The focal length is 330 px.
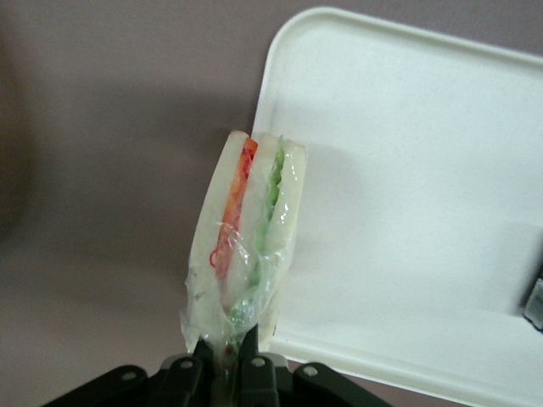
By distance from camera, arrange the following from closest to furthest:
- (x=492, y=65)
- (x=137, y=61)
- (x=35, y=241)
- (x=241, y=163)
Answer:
(x=241, y=163) < (x=492, y=65) < (x=137, y=61) < (x=35, y=241)

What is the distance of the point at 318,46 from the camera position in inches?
8.46

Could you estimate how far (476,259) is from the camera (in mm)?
250

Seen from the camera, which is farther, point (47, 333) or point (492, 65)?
point (47, 333)

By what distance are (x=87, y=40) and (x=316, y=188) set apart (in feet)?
0.629

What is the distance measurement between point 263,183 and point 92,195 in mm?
183

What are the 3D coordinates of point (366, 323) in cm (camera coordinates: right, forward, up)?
(7.8, 27.7, -9.8)

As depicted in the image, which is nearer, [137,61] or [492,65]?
[492,65]

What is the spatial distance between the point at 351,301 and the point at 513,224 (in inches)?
5.24

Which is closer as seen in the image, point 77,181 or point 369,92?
point 369,92

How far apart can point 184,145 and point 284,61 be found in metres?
0.094

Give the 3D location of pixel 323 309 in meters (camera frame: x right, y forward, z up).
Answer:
(0.042, 0.277, -0.086)

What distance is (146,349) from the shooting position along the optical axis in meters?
0.311

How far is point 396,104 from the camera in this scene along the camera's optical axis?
22.2cm

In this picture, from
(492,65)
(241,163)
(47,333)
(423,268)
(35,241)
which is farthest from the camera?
(47,333)

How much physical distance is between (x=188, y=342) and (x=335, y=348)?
18.5cm

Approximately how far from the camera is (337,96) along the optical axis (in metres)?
0.223

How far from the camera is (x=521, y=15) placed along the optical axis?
0.200 meters

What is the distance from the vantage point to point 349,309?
0.274m

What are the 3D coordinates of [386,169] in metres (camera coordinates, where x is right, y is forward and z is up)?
(0.081, 0.236, 0.028)

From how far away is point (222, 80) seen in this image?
0.748 ft

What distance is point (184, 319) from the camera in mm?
146

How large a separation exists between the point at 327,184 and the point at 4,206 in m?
0.269
